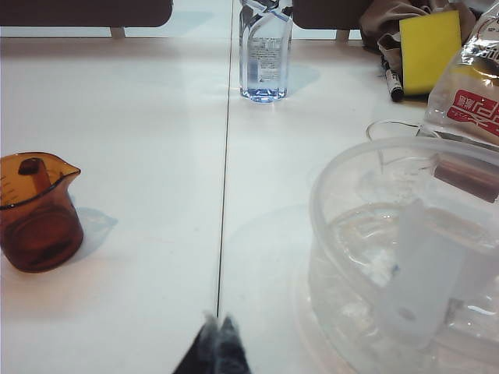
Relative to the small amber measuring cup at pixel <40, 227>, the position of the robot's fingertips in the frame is lower.
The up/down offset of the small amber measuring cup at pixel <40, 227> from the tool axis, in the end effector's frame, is 5.8 centimeters down.
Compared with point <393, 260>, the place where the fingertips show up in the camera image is lower.
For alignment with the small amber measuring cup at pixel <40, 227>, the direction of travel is left.
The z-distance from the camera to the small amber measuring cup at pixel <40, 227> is 22.4 centimeters.
